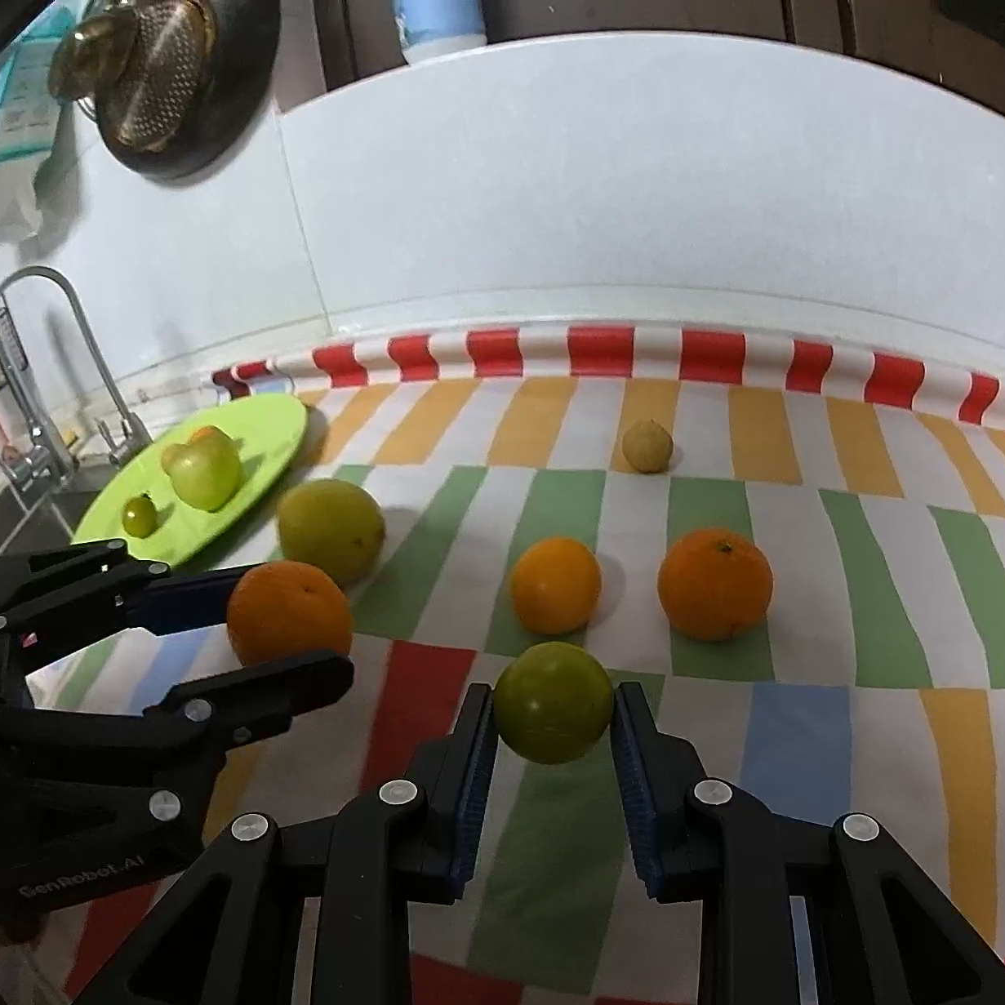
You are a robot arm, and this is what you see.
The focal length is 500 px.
Which direction, right or left as seen in the image, should the small pale fruit seen at (648, 447) be nudged to get it farther from the tap seen at (135, 436)?

right

Looking from the camera, where would a wedge on the tap seen at (135, 436) stop it from drifting sideways into the small pale fruit seen at (648, 447), left or right?

right

Scanning the photo bottom row first and moving up, which gets encountered earlier, the green fruit seen at (553, 701) or the small pale fruit seen at (648, 447)?

the green fruit

Is the claim 'the tap seen at (135, 436) is nearer the camera than the green fruit seen at (553, 701)' true?

no

First claim: the green fruit seen at (553, 701) is not nearer the camera than the small pale fruit seen at (648, 447). Second claim: the small pale fruit seen at (648, 447) is not nearer the camera than the green fruit seen at (553, 701). Which is accurate, the second claim or the first claim?

the second claim

